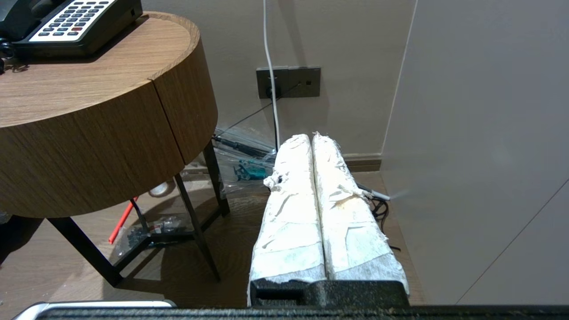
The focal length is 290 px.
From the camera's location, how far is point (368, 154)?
3.205ft

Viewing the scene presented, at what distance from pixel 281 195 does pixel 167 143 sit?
1.208 feet

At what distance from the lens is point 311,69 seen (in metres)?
0.748

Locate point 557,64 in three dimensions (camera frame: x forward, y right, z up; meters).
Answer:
(0.318, 0.313, 0.112)

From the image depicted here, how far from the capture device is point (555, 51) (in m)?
0.318

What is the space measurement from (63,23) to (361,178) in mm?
871

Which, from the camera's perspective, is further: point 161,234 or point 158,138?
point 161,234

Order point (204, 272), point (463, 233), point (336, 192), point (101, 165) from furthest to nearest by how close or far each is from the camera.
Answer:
1. point (204, 272)
2. point (463, 233)
3. point (101, 165)
4. point (336, 192)

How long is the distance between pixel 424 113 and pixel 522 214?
0.317 metres

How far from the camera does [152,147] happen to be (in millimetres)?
397

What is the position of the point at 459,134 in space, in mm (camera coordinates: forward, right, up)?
(511, 321, 52)

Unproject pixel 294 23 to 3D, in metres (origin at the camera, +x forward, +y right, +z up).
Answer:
(0.670, 0.027, 0.331)

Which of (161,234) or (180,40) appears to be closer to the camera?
(180,40)

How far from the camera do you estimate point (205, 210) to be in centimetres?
92.6

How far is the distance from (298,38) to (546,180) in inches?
22.02

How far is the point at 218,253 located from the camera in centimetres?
82.1

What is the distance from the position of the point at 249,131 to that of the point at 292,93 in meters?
0.193

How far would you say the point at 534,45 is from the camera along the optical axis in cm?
34.4

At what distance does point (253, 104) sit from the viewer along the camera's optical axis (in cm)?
83.2

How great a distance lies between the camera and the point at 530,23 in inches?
13.66

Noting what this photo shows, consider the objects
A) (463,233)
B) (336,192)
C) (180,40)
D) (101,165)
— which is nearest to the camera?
(336,192)

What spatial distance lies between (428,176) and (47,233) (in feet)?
3.695

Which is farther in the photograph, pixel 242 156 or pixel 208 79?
pixel 242 156
